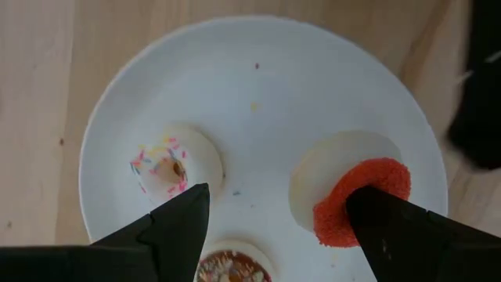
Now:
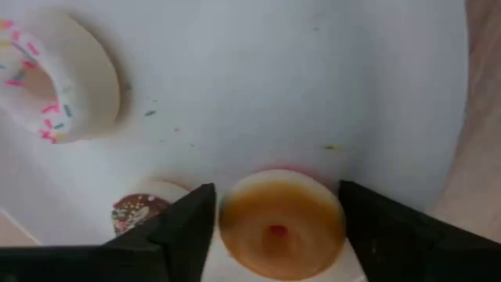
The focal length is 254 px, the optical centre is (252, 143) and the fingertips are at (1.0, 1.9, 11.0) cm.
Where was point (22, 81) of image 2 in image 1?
[158, 171]
